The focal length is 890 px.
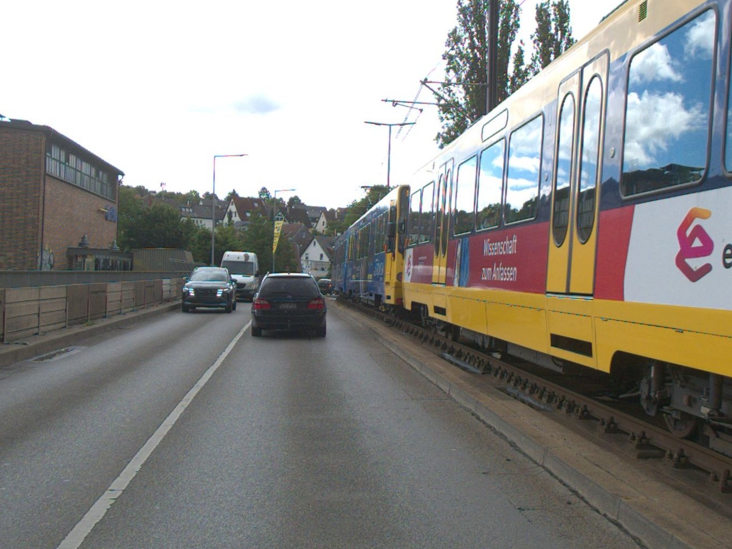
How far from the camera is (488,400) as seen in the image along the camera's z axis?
9.95 meters

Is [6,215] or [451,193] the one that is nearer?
[451,193]

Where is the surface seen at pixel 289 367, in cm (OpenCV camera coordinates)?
(-127, 147, 1457)

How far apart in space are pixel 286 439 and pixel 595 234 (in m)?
3.32

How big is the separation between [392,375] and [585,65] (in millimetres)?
6401

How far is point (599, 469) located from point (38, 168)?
47.9m

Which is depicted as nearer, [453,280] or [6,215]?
[453,280]

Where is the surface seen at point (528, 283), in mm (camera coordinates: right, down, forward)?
(1788, 89, 9893)

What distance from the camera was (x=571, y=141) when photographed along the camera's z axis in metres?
8.66

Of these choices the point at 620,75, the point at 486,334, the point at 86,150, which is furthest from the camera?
the point at 86,150

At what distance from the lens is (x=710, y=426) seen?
21.5 ft

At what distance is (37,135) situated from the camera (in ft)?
162

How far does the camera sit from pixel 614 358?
8130 mm

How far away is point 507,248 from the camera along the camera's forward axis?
432 inches

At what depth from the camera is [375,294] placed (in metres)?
28.4

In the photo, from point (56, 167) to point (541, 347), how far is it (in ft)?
157

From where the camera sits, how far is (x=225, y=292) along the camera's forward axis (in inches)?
1316

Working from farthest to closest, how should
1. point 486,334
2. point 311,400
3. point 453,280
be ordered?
point 453,280
point 486,334
point 311,400

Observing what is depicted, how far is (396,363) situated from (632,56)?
8.77 meters

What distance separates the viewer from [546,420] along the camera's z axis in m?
8.55

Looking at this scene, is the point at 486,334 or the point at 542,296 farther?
the point at 486,334

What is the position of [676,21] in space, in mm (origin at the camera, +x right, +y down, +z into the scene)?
(2214, -1725, 6465)

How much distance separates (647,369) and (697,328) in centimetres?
140
